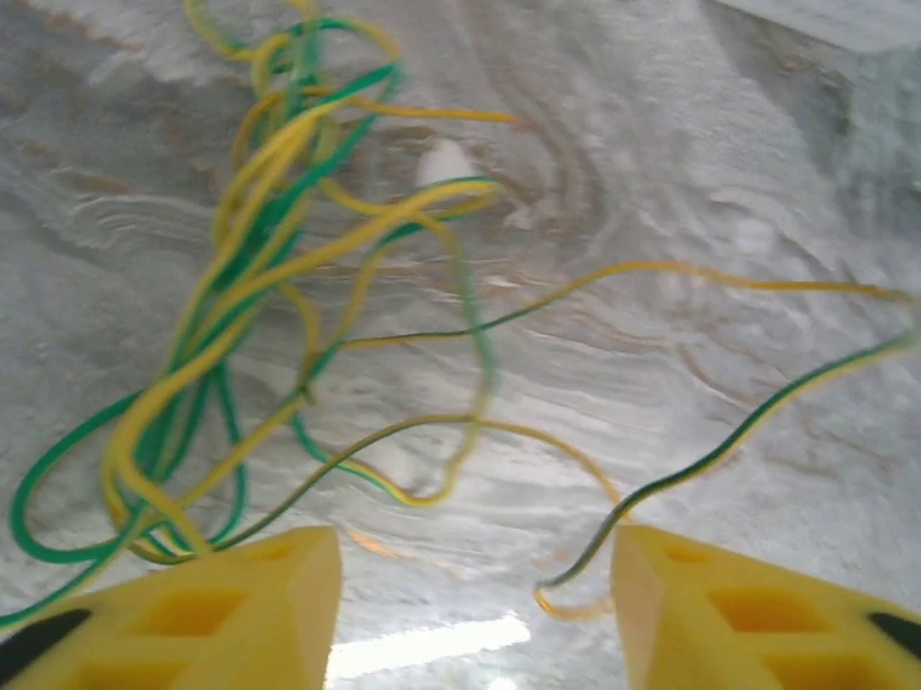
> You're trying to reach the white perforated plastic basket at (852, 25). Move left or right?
Right.
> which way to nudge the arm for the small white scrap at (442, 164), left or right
Left!
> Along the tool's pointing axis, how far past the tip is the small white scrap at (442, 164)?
Around 4.4 inches to go.
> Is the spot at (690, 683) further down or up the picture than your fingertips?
In the picture, the spot at (690, 683) appears further down.
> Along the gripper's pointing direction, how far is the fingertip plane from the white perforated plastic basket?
7.6 inches along the approach axis.
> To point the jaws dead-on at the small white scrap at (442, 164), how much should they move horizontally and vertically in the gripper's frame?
Move 0.4 inches to the left and 1.9 inches up.
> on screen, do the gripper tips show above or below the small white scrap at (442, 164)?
The gripper tips appear below the small white scrap at (442, 164) in the photo.
